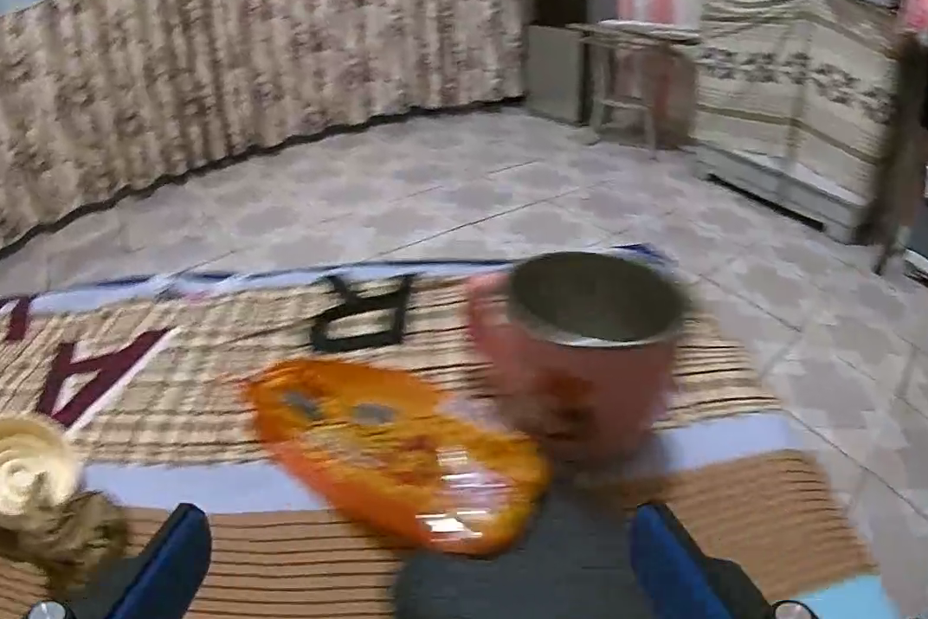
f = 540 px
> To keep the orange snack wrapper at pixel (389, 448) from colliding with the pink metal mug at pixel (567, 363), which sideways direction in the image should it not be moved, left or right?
Right.
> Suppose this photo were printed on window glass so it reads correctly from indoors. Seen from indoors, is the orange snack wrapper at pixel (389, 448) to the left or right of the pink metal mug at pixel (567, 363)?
Left.
